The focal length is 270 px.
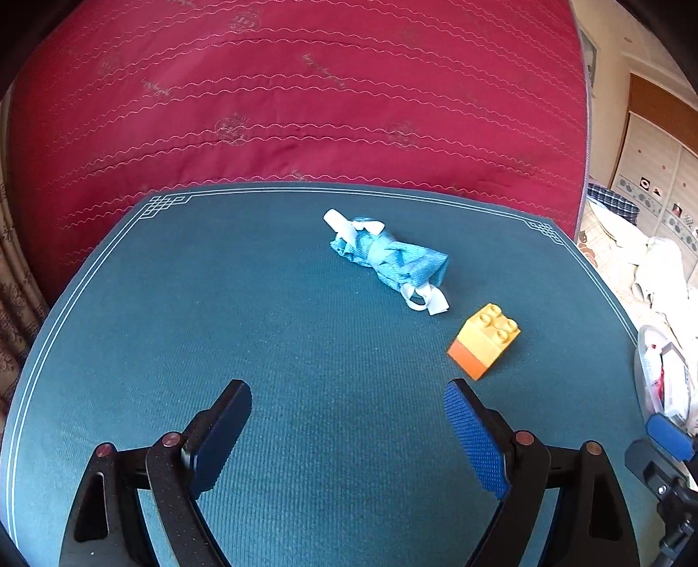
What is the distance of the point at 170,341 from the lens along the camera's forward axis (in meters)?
0.169

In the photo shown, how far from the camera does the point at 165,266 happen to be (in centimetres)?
23.0

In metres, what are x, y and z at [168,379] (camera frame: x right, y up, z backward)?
(-0.123, -0.062, -0.146)

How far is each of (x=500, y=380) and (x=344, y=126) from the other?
464 millimetres

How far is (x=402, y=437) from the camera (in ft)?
0.456

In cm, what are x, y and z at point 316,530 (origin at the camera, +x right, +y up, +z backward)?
(-1.7, -12.3, -9.4)

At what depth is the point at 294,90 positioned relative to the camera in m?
0.390

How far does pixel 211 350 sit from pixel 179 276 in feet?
0.320

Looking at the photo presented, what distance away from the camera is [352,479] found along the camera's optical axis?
0.387ft

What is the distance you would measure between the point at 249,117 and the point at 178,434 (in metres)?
0.497

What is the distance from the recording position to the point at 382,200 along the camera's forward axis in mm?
367

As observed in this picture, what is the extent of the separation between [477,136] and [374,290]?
473mm

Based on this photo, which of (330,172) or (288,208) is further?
(330,172)

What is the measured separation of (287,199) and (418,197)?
0.195 meters

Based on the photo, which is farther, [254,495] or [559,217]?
[559,217]

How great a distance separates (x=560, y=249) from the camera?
35.5cm

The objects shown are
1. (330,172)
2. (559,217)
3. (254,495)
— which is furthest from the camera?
(559,217)

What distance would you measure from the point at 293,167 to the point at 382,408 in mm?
443

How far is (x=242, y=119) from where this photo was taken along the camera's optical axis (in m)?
0.397

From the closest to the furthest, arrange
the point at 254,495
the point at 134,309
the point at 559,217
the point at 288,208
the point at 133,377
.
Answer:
the point at 254,495 → the point at 133,377 → the point at 134,309 → the point at 288,208 → the point at 559,217

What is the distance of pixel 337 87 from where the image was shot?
401 millimetres

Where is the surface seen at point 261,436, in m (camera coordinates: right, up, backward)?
(-0.050, -0.086, -0.131)

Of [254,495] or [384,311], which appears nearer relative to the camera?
[254,495]
